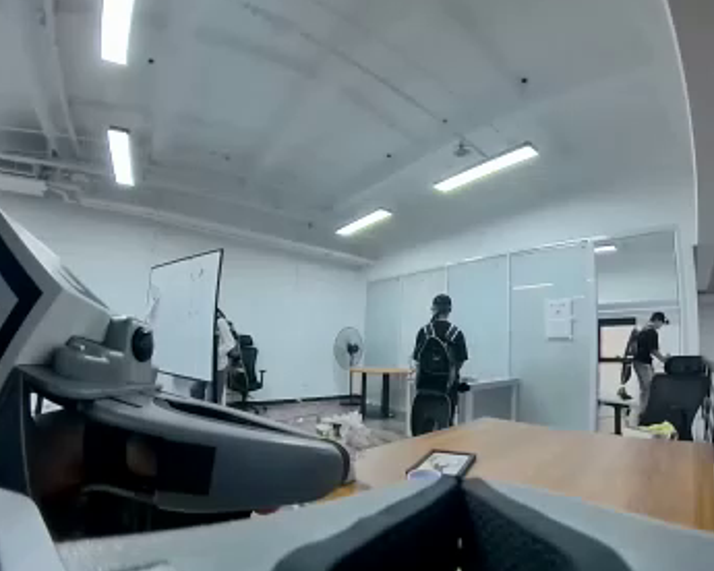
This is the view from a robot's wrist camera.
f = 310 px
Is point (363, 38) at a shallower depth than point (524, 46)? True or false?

False.

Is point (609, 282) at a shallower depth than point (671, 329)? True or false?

False.

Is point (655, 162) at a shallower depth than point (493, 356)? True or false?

True.

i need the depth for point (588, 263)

About 2.97m.

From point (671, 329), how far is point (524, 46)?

About 3.55m.

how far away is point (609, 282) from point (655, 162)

About 1.62m.

